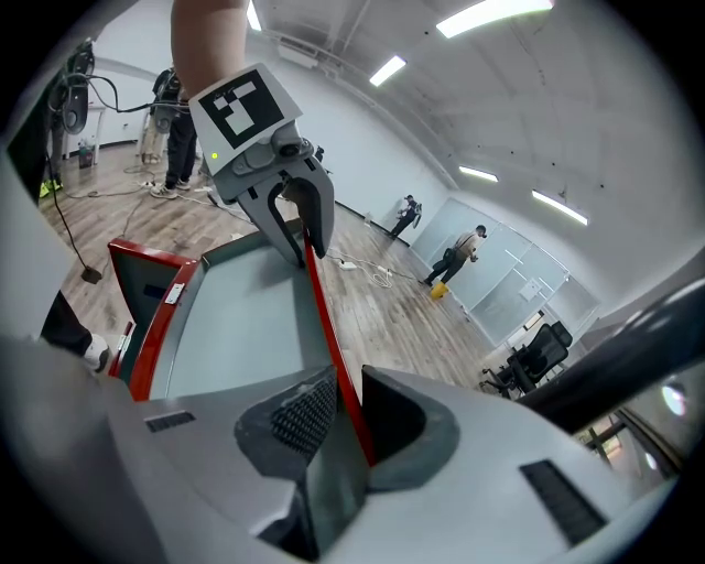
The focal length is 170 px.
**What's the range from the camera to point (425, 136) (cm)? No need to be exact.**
329 centimeters.

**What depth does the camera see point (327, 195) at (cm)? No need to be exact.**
About 17 centimeters.

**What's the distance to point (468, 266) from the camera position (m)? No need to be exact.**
3.97 meters from the camera.

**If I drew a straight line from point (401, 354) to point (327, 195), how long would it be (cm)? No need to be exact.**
Roughly 124 centimeters in a straight line.

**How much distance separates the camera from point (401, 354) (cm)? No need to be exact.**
About 117 centimeters from the camera.

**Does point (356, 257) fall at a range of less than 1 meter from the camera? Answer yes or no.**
no

